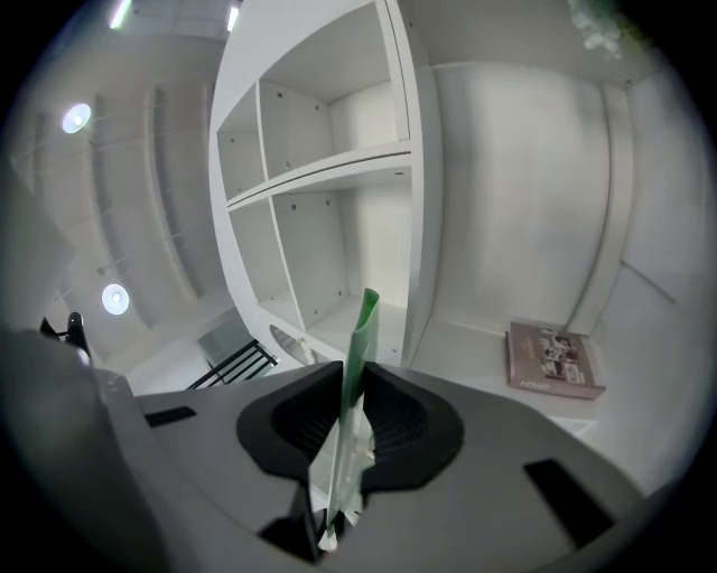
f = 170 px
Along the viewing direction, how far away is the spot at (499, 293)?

37.8 centimeters

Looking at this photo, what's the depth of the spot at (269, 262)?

67.2 centimeters

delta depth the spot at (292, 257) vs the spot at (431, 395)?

35.4 centimeters

